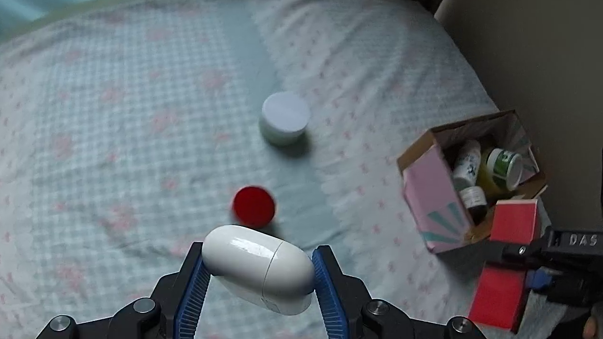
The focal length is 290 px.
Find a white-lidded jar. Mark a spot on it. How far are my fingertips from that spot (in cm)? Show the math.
Where the fingertips would meet: at (262, 255), depth ≈ 13.1 cm
White-lidded jar: at (285, 118), depth ≈ 40.0 cm
Forward = object depth − fingertip depth = 40.0 − 13.1 = 26.9 cm
Right of the fingertips ≈ 3.1 cm
Down from the fingertips ≈ -11.8 cm
Straight-line distance = √(forward² + right² + down²) = √(26.9² + 3.1² + (-11.8)²) = 29.5 cm
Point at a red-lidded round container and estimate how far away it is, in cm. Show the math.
Position in the image: (254, 206)
Edge pixels: (231, 207), (275, 207)
Size in pixels = 275 − 231 = 44 px
True size ≈ 5.2 cm
Depth = focal length × true size / size in pixels = 290 × 5.2 / 44 = 34.3 cm
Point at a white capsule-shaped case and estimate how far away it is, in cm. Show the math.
Position in the image: (260, 270)
Edge pixels: (202, 245), (313, 290)
Size in pixels = √((313 − 202)² + (290 − 245)²) = 120 px
True size ≈ 4.4 cm
Depth = focal length × true size / size in pixels = 290 × 4.4 / 120 = 10.6 cm
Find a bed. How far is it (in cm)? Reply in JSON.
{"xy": [72, 173], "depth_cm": 35.6}
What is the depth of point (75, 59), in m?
0.436
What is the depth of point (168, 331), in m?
0.065
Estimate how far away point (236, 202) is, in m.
0.345
